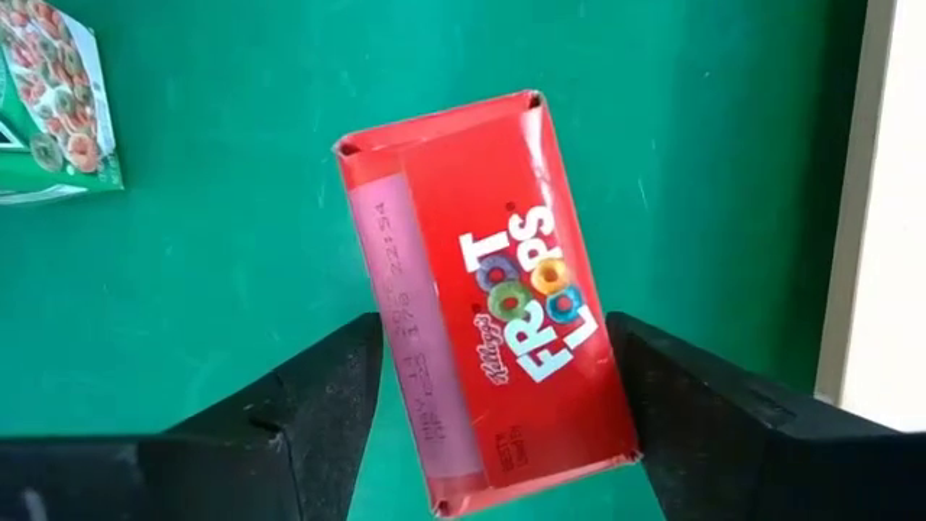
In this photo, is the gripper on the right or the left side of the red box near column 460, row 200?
right
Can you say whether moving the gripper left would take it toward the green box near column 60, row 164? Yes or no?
Yes
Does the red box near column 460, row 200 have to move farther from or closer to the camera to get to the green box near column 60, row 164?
farther
